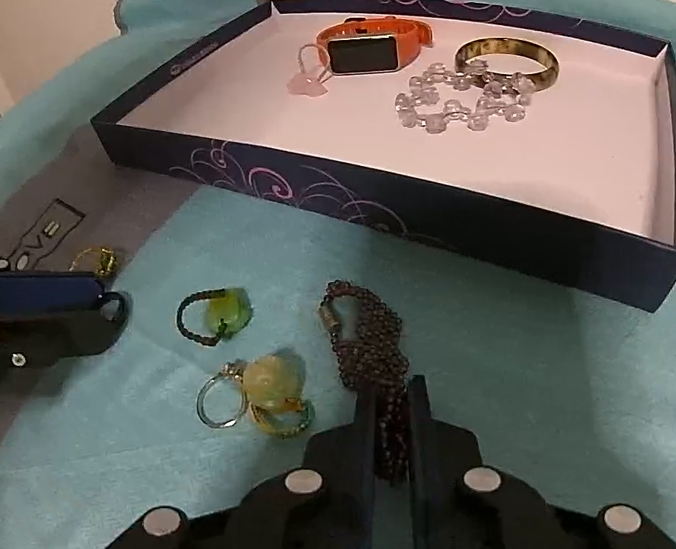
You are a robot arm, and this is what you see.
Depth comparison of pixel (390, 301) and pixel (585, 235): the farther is pixel (390, 301).
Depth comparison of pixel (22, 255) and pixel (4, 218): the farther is pixel (4, 218).
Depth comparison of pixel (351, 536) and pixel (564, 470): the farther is pixel (564, 470).
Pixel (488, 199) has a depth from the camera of 130 millimeters.
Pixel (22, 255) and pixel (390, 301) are 209 millimeters apart.
